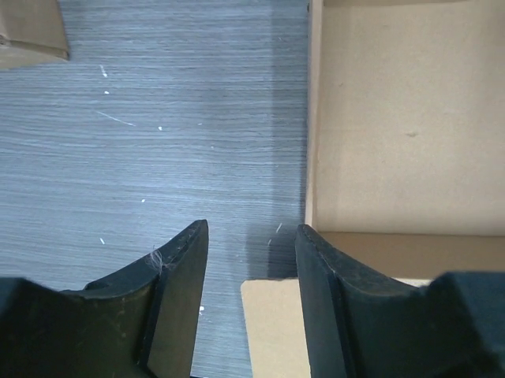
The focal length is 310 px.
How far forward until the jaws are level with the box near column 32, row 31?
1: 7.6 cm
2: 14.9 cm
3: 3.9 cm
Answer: 2
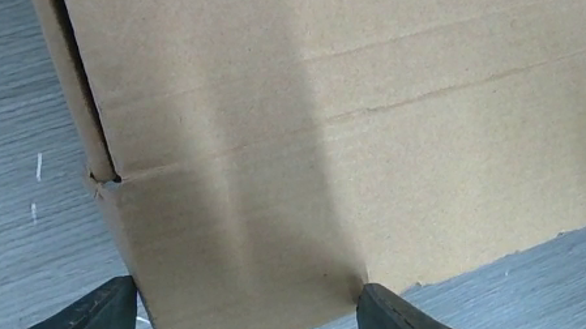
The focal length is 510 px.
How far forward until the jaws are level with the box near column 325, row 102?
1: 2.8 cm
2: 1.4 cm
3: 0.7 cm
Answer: 1
